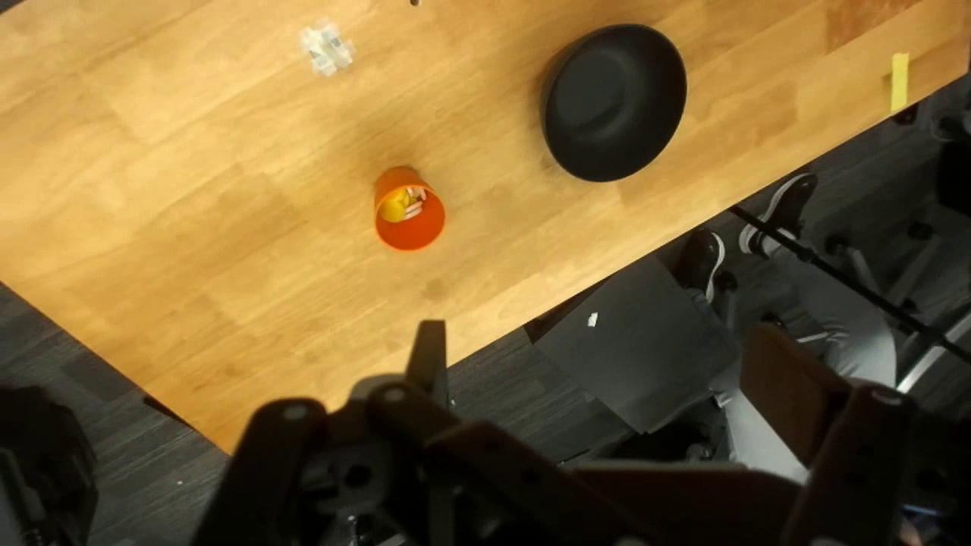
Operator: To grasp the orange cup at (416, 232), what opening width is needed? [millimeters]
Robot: approx. 77 millimeters
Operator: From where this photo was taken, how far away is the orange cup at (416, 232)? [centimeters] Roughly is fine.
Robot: approx. 62 centimeters
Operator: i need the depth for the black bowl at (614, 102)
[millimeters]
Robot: approx. 669 millimeters
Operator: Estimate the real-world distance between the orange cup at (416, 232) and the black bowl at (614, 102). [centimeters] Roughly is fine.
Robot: approx. 29 centimeters
